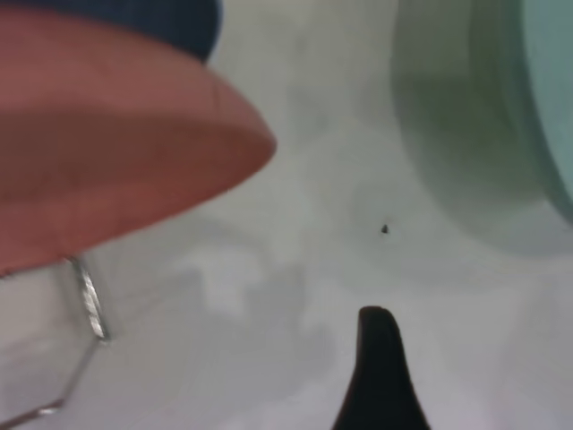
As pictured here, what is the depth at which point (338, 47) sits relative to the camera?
0.294m

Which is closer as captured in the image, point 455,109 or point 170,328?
point 170,328

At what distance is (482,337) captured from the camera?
0.316 metres

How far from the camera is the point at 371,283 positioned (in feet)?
0.960

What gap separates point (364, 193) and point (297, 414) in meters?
0.118

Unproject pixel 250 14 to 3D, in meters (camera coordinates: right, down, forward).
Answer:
(-0.021, -0.104, 0.277)

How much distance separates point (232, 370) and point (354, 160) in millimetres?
124

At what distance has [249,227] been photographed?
0.271m

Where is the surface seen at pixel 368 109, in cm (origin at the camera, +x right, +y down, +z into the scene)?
(4.1, -6.1, 29.8)

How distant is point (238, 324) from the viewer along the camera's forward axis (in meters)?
0.266

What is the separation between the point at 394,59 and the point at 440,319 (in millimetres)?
147

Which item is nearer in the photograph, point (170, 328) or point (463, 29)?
point (170, 328)

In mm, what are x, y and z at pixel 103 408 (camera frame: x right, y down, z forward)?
(-83, 82, 243)

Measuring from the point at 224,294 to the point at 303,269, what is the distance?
0.141ft

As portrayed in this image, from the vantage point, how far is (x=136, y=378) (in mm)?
249

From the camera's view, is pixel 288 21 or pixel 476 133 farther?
pixel 476 133

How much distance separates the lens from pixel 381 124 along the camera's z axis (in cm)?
30.0

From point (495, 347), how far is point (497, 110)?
13.9 centimetres

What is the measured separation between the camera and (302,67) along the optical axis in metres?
0.286

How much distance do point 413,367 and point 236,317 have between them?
0.340 ft

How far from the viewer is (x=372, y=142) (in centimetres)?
29.7
